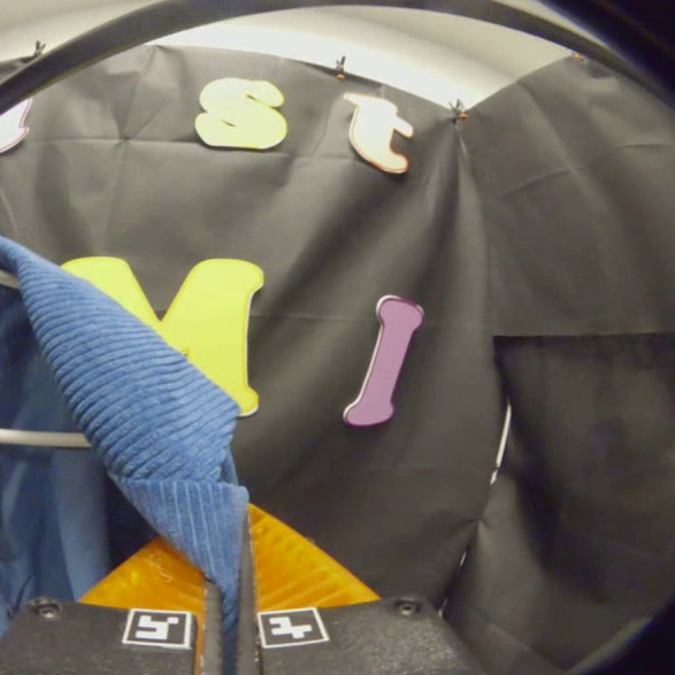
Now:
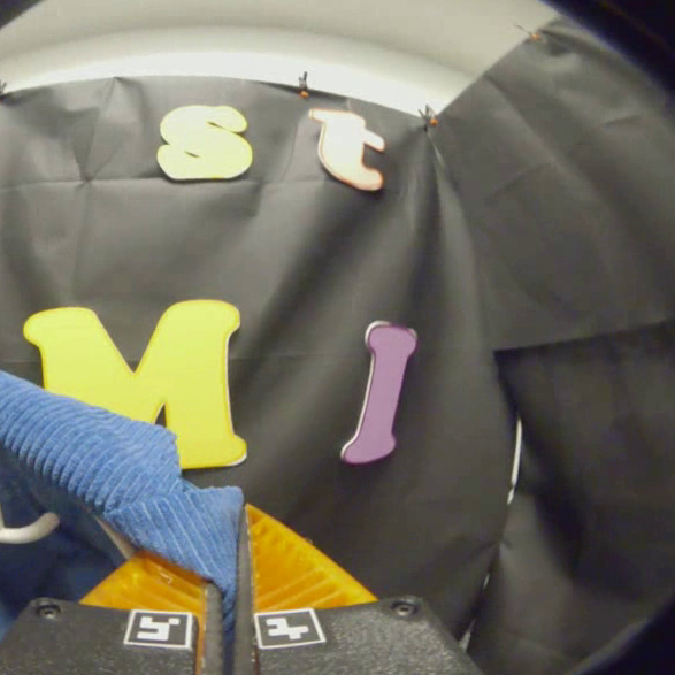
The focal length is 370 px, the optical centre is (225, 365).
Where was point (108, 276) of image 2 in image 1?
[141, 230]
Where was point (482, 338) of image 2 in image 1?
[484, 322]
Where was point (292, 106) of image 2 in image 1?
[328, 87]
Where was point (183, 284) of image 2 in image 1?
[212, 243]
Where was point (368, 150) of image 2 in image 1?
[397, 135]
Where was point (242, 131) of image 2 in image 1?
[278, 106]
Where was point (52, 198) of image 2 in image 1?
[89, 154]
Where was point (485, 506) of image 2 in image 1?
[469, 483]
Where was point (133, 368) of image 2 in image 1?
[160, 317]
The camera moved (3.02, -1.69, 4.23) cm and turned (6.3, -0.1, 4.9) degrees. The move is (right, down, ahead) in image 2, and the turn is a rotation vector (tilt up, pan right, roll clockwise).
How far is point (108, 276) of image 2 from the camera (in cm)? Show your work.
Match in image 1: (141, 230)
Lens distortion: too large to triangulate
Estimated depth ~ 56.5 cm
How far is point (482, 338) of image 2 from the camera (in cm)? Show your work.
Match in image 1: (484, 322)
Lens distortion: too large to triangulate
Estimated depth ~ 68.7 cm
